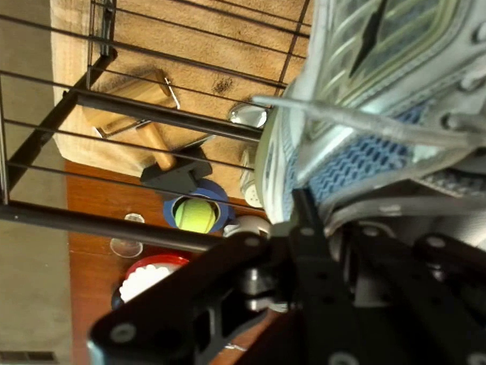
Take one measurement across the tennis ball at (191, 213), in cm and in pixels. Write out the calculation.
Actual size: about 6.5 cm
Opposite edges: (175, 211), (215, 218)
Size in pixels = sqrt((215 - 175)^2 + (218 - 211)^2) = 41 px
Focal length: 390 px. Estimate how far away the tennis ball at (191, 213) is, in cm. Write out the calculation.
Distance = focal length * actual size / size in pixels = 390 * 6.5 / 41 = 61.8 cm
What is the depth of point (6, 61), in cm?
126.8
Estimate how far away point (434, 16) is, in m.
0.12
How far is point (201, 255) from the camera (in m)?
0.11
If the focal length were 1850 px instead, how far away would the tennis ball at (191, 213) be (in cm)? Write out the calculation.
Distance = focal length * actual size / size in pixels = 1850 * 6.5 / 41 = 293.3 cm
